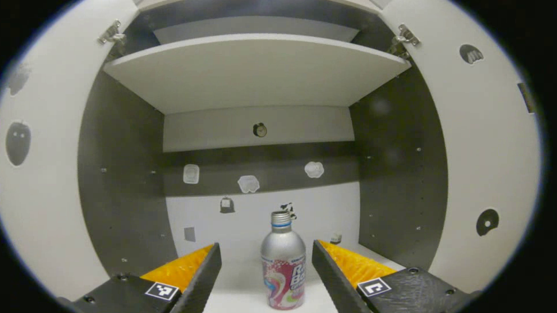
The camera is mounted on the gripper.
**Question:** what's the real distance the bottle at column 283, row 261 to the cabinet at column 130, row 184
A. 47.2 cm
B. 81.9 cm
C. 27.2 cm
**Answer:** C

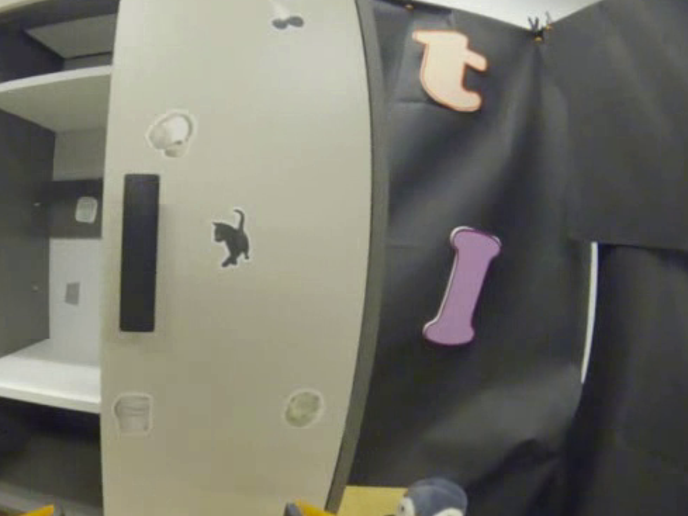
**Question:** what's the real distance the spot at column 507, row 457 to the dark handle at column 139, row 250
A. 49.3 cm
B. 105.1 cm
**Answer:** B

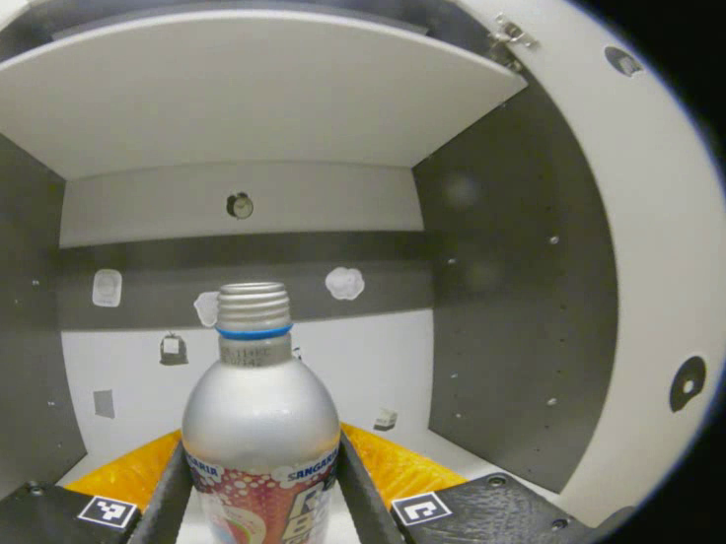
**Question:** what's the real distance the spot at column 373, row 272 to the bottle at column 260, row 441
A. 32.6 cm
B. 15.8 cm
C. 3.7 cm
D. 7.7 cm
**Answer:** A

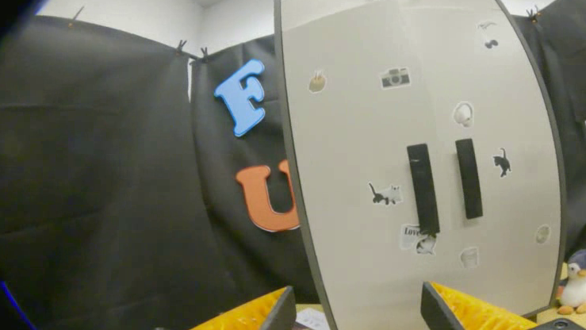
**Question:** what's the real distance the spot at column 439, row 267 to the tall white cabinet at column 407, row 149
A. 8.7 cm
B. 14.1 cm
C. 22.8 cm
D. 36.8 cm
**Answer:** C

